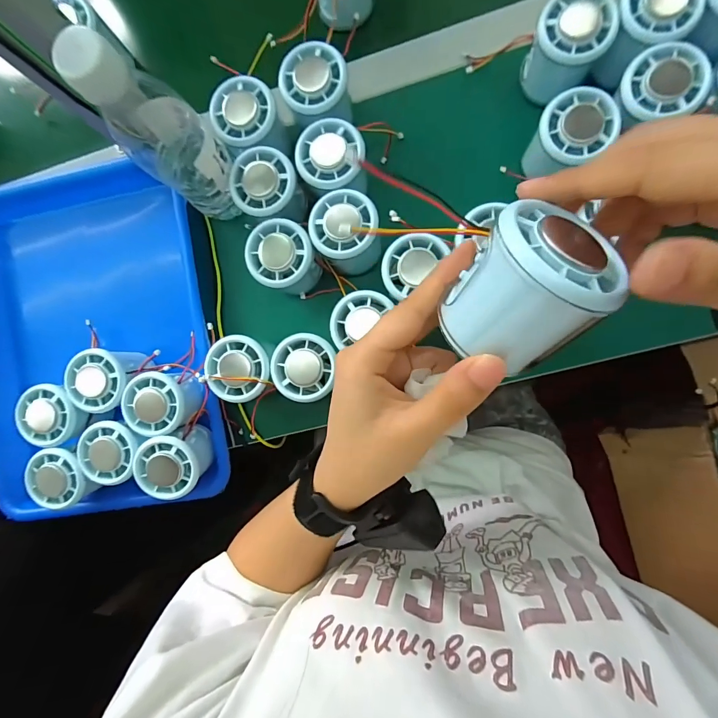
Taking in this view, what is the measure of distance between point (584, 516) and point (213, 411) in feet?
1.393

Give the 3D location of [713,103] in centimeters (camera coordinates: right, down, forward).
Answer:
(26.0, -18.7, 27.0)

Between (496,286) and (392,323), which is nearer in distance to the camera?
(496,286)

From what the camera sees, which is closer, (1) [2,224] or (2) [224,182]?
(2) [224,182]

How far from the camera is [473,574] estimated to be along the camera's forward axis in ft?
0.880

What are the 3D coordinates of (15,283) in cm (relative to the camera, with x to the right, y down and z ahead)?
(-38.0, -8.3, 40.8)

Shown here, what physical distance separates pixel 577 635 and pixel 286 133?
432 millimetres

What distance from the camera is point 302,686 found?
0.203m

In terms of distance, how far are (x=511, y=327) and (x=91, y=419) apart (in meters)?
0.381

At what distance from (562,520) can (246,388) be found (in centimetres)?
35.5

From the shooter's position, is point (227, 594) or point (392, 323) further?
point (227, 594)

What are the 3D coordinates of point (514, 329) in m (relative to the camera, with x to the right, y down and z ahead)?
(0.067, -0.013, 0.157)

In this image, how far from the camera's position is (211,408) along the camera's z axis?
351mm

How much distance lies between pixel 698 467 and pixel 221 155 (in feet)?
1.928

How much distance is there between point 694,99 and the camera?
0.269 meters

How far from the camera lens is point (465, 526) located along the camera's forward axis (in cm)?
32.8

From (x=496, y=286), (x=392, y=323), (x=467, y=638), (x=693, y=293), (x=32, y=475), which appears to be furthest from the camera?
(x=32, y=475)

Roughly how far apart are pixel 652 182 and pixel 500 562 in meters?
0.248

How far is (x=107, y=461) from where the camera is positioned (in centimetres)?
33.0

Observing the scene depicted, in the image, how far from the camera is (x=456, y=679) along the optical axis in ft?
0.633

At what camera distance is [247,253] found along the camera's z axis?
31.2 cm

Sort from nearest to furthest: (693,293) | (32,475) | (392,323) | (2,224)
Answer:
(693,293)
(392,323)
(32,475)
(2,224)

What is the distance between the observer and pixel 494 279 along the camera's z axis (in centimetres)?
15.4
